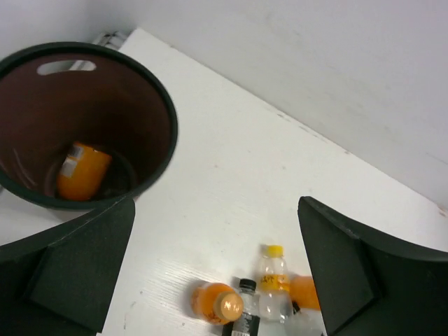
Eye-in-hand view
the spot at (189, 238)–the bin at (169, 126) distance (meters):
0.27
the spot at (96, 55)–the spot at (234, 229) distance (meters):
0.39
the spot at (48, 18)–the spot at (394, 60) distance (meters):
0.69
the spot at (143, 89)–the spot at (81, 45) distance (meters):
0.08
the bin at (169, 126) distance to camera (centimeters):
32
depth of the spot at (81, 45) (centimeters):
31
